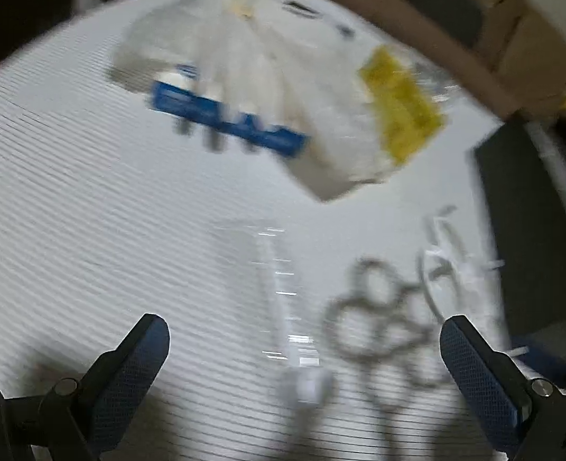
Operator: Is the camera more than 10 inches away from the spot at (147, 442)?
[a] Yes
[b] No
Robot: [b] No
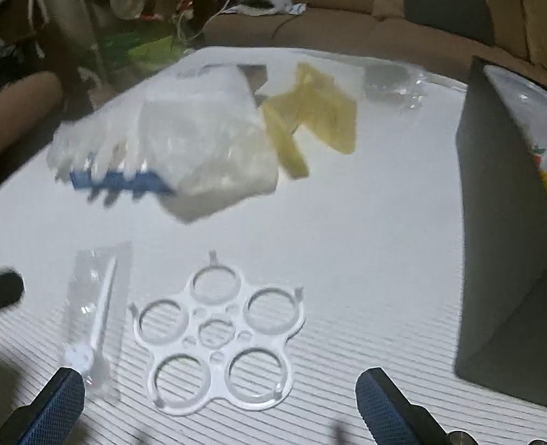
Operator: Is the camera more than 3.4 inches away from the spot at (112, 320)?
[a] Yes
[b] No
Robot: [a] Yes
